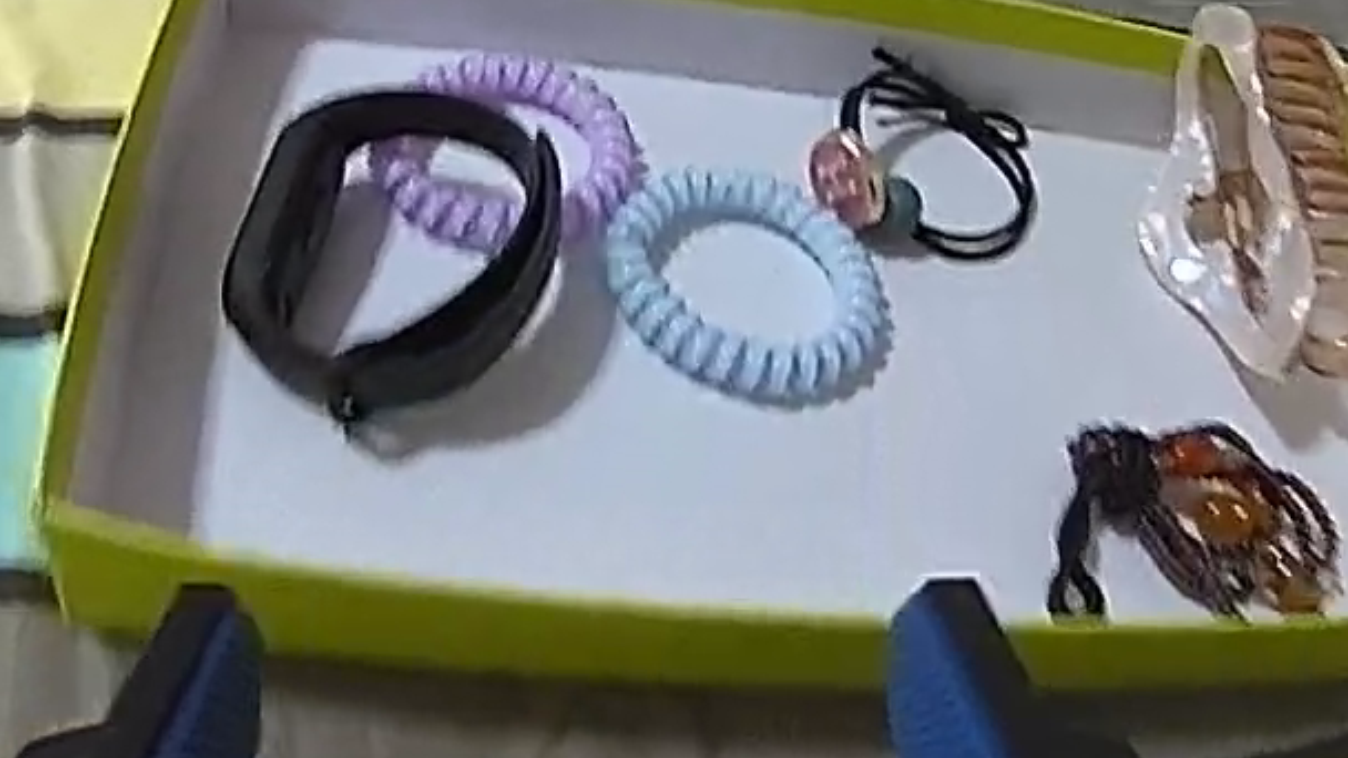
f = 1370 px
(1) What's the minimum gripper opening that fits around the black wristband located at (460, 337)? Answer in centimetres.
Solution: 5.3
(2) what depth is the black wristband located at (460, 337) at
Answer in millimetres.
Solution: 218
